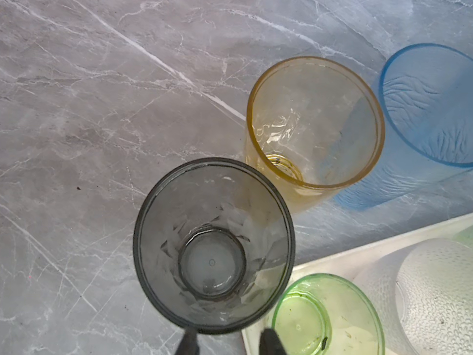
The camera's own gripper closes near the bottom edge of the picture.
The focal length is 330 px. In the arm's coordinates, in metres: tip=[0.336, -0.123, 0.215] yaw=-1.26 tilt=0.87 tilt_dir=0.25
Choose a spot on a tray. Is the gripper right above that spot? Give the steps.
Tray: at (344, 263)
Spot straight below the gripper: (218, 335)
Offset right in the picture ≈ 0.121 m
Offset up in the picture ≈ 0.046 m
Picture right, in the arm's axes = (cos(yaw), sin(yaw)) = (cos(-1.26), sin(-1.26)) = (0.306, -0.952)
Picture up, in the arm's axes = (-sin(yaw), cos(yaw)) = (0.952, 0.306)
Move = offset right × picture right + offset up × picture up = 0.121 × (0.306, -0.952) + 0.046 × (0.952, 0.306) = (0.081, -0.101) m
New position = tip + move = (0.336, -0.123) + (0.081, -0.101) = (0.417, -0.224) m
Distance to move = √(0.081² + (-0.101)²) = 0.129 m
Lined up (within 0.02 m)? 0.129 ≥ 0.02, so no
